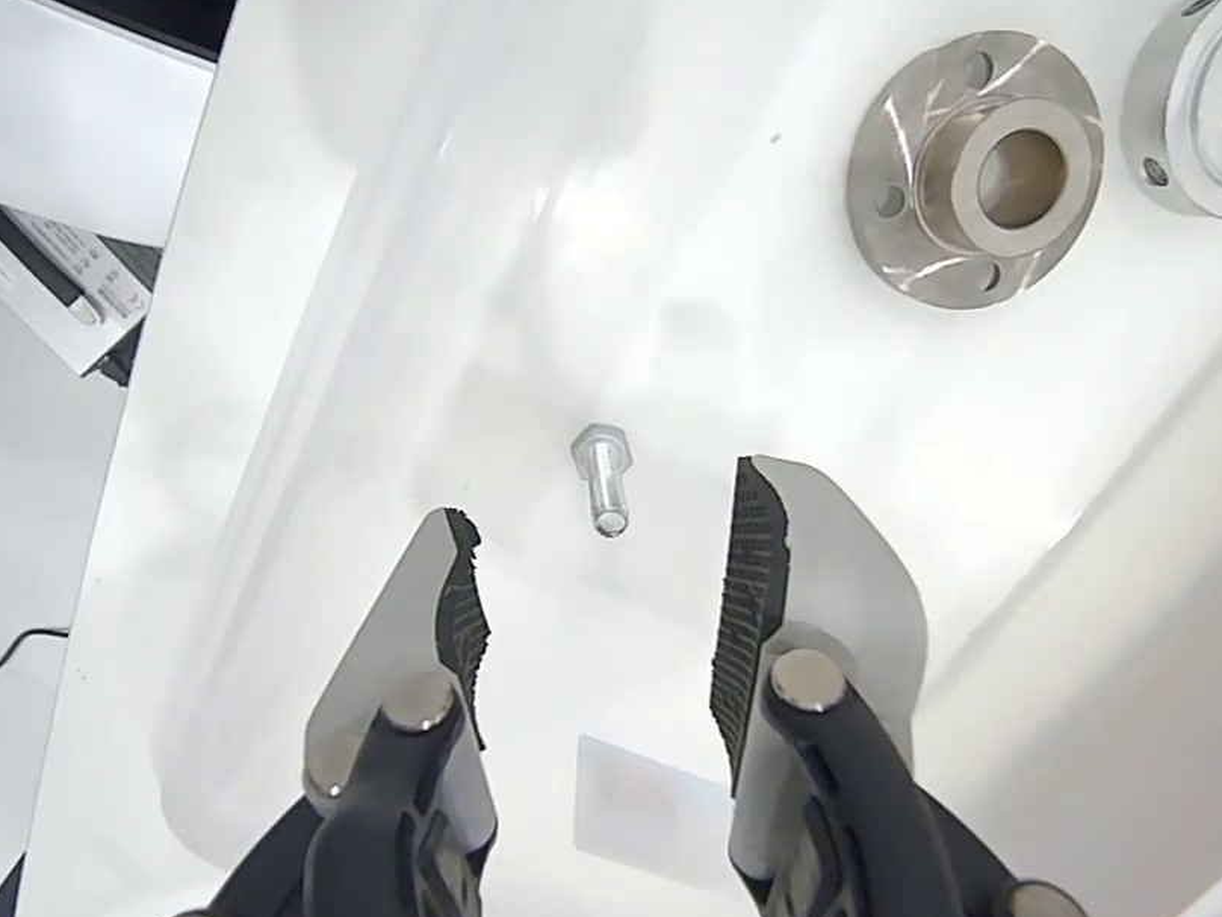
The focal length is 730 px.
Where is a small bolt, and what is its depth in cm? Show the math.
Position in the image: (605, 483)
Endpoints: (593, 425), (624, 531)
Size in the image = sqrt((624 - 593)^2 + (531 - 425)^2) = 110 px
Physical size ≈ 2.7 cm
Distance = focal length * physical size / size in the image = 730 * 2.7 / 110 = 17.9 cm
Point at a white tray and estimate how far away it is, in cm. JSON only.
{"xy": [345, 253], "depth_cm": 15.9}
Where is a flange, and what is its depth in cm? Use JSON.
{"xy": [973, 195], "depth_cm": 14.1}
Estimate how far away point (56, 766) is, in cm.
21.7
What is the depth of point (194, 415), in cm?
17.2
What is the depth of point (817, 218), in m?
0.17
